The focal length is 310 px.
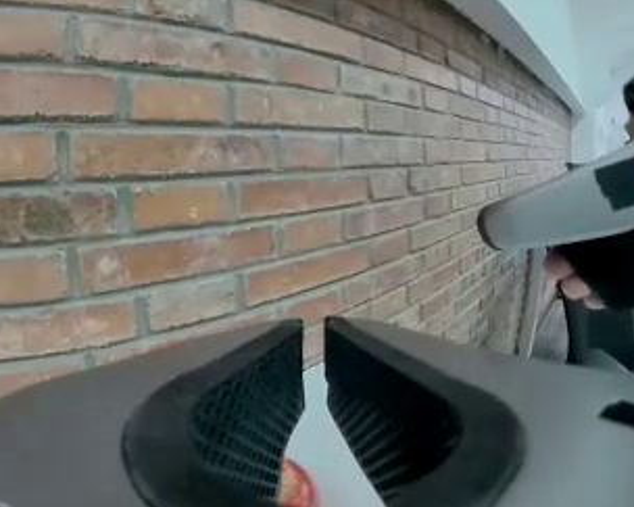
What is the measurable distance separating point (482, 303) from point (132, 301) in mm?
982

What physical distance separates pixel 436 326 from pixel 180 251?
0.646m

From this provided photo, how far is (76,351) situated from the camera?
0.940ft

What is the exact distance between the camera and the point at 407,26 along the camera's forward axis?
0.505 meters

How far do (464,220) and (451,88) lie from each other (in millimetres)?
336

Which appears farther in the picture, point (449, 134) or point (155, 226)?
point (449, 134)

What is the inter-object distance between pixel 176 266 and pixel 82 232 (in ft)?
0.344

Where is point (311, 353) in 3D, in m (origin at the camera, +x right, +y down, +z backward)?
(-0.008, 0.158, -0.502)

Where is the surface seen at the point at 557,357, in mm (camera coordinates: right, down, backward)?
(1284, 627, -1499)

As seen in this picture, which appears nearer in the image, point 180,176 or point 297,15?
point 180,176

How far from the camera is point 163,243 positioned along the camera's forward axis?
1.062 feet

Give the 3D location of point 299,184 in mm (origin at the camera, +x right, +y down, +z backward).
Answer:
(-24, -93, -420)

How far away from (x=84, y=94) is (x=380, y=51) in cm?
46.6

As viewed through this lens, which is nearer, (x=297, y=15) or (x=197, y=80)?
(x=197, y=80)

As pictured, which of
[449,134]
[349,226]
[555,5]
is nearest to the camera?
[349,226]

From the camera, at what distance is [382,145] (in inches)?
20.37

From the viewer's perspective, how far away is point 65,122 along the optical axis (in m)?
0.232

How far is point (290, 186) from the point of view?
0.413 meters

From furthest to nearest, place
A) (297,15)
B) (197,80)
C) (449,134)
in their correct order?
(449,134)
(297,15)
(197,80)

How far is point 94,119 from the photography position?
0.249 metres

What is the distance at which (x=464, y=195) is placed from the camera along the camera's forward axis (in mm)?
757

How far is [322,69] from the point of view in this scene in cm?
40.3

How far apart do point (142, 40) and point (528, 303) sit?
1683 mm
